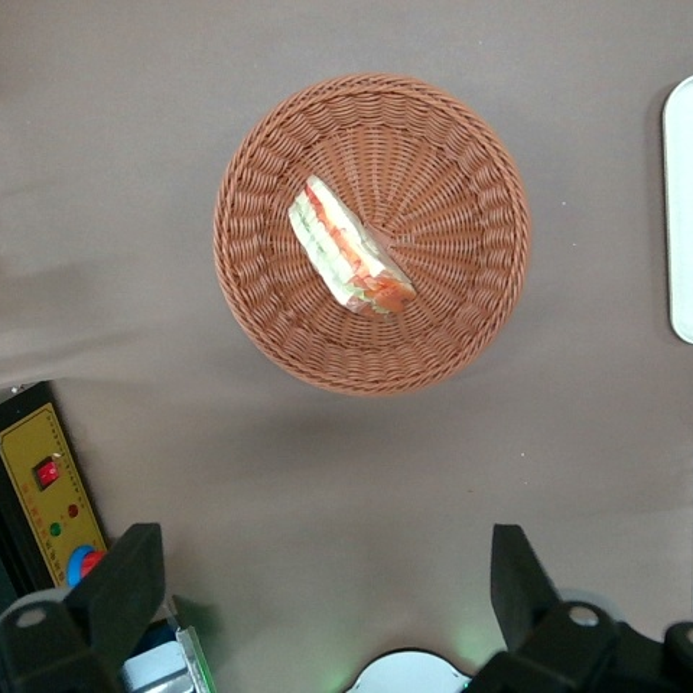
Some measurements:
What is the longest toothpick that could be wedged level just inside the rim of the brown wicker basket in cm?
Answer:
27.5 centimeters
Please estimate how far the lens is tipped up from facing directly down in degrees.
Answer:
15 degrees
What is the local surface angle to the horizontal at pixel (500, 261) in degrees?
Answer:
59 degrees
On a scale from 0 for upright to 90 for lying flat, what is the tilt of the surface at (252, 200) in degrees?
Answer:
37 degrees
